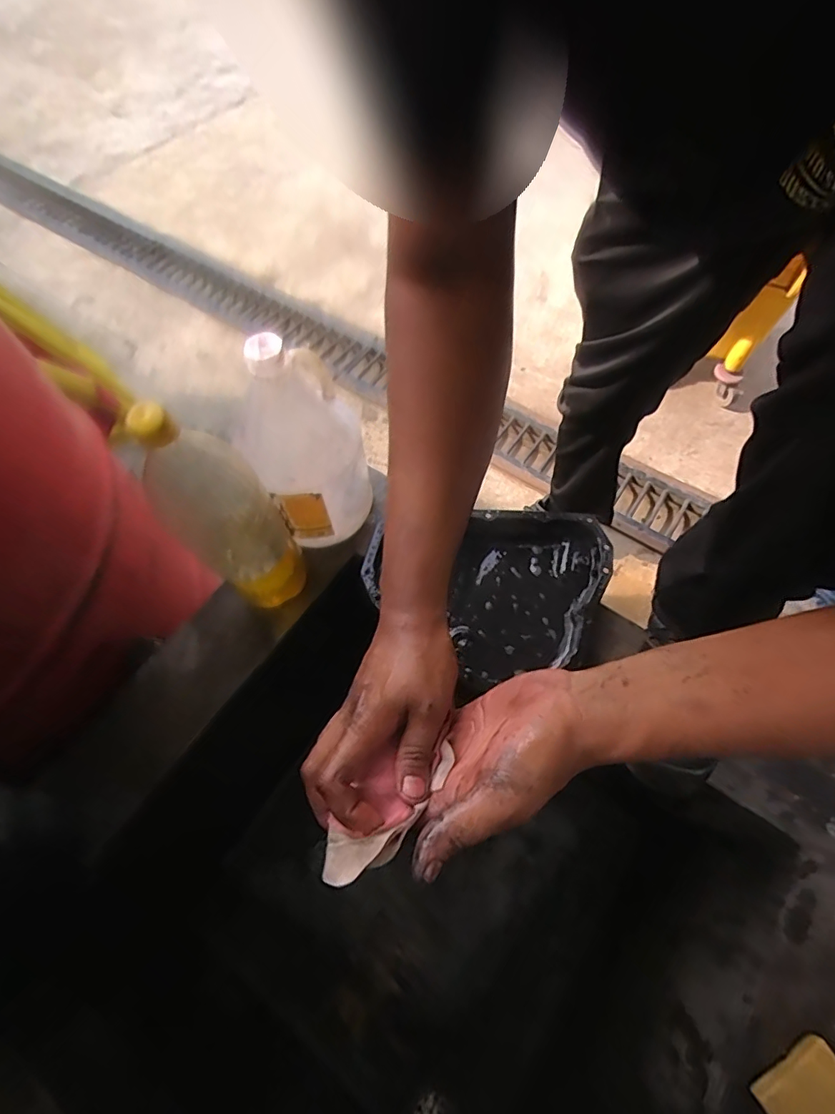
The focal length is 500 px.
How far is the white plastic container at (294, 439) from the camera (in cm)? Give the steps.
Endpoints: (245, 342), (361, 527)
Real span ≈ 25.0 cm
Span in pixels = sqrt((361 - 245)^2 + (527 - 342)^2) = 218 px
Depth = focal length * real span / span in pixels = 500 * 25.0 / 218 = 57.3 cm
